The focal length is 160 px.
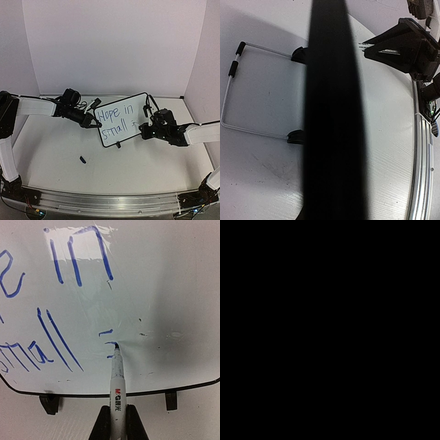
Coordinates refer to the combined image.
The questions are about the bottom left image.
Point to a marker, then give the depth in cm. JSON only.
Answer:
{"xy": [117, 378], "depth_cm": 10.3}

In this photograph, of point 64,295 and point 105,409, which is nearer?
point 105,409

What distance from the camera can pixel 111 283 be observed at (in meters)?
0.111

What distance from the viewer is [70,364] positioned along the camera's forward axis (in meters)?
0.160

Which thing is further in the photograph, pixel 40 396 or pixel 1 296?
pixel 40 396

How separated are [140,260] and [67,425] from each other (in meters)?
0.217

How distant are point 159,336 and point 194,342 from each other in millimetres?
34

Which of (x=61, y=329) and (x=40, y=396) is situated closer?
(x=61, y=329)

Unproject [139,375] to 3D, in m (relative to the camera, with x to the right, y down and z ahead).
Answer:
(0.029, 0.045, 0.156)

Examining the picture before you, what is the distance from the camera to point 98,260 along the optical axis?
10.4 cm

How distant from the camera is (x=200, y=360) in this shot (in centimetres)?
13.8

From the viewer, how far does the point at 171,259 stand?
0.317 feet

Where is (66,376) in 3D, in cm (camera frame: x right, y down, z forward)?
(-4.8, 5.1, 17.1)

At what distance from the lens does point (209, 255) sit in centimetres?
9.0

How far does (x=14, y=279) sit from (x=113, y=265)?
0.083 meters

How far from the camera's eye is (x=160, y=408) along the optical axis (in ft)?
0.606

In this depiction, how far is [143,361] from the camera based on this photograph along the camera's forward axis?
0.146 metres

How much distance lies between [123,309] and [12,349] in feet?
0.441
